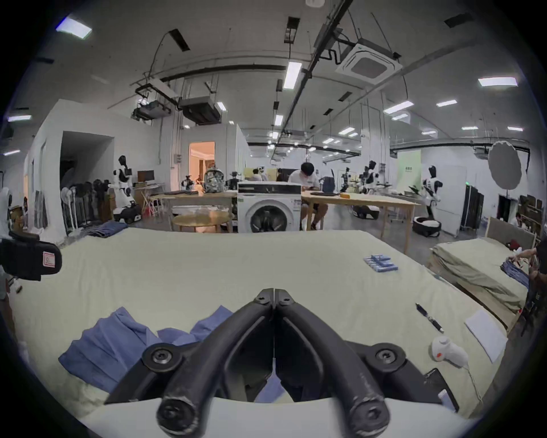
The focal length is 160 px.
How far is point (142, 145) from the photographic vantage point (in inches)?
161.51

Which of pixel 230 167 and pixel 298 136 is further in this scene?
pixel 298 136

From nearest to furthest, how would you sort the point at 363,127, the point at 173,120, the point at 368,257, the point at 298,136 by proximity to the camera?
the point at 368,257 < the point at 173,120 < the point at 363,127 < the point at 298,136

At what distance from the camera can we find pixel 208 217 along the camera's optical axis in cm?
187.9

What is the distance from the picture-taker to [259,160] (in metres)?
8.085

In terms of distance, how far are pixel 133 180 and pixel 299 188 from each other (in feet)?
18.101

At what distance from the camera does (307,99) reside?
6785 mm

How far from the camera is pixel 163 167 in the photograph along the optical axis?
5.065m

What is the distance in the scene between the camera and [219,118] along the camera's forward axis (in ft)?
18.141

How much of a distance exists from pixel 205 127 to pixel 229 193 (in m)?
5.694

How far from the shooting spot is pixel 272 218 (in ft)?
5.174

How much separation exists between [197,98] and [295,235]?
5677 mm

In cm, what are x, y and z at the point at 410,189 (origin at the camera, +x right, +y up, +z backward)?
(402.8, 85.7, -359.0)

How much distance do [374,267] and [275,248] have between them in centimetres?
46.7

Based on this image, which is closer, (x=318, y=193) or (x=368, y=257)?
(x=368, y=257)

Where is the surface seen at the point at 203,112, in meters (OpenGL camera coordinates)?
(-2.380, 3.636, -4.419)

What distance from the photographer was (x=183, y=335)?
27.3 cm

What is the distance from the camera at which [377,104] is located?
15.896 feet

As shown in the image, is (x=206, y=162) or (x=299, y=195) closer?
(x=299, y=195)

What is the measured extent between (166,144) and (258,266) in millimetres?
6601

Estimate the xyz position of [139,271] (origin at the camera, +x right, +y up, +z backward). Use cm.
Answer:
(-52.5, -20.6, -46.9)

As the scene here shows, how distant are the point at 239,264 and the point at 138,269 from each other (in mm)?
428

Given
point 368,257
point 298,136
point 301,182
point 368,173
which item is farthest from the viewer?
point 298,136
